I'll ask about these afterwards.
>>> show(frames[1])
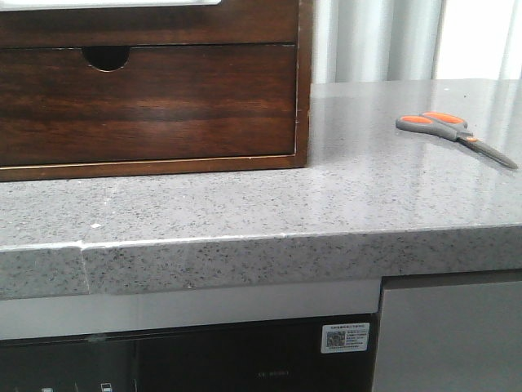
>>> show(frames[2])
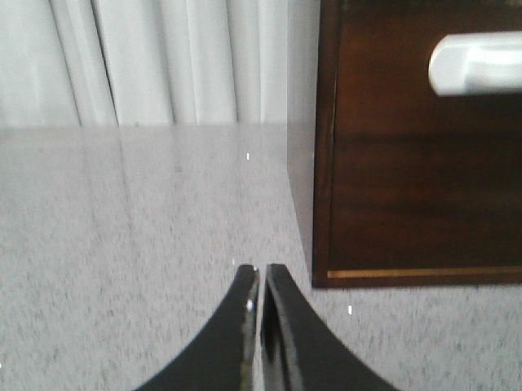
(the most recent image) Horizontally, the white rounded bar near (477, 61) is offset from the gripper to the right.
